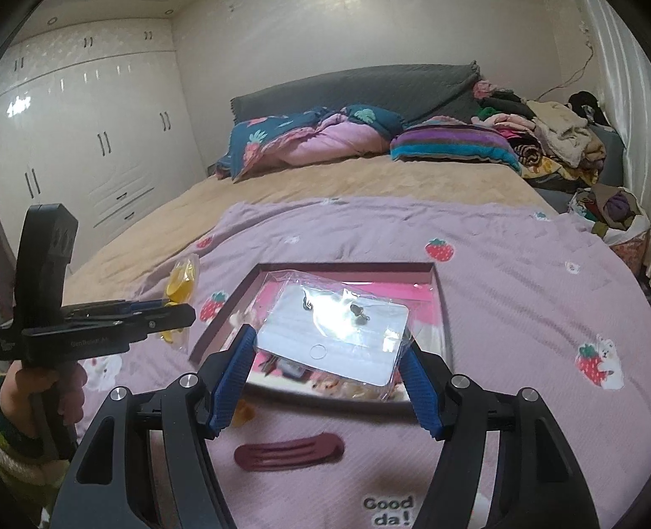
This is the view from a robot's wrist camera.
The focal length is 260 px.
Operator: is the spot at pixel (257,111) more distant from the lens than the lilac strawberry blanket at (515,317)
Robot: yes
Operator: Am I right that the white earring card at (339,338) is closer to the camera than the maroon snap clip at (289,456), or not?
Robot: yes
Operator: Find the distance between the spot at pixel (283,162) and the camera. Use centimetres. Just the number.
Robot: 134.5
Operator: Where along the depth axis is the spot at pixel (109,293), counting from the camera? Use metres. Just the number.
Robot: 0.562
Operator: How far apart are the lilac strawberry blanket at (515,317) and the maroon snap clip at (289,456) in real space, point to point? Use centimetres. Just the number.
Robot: 32.9
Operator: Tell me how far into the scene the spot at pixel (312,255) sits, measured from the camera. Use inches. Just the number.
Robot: 20.0
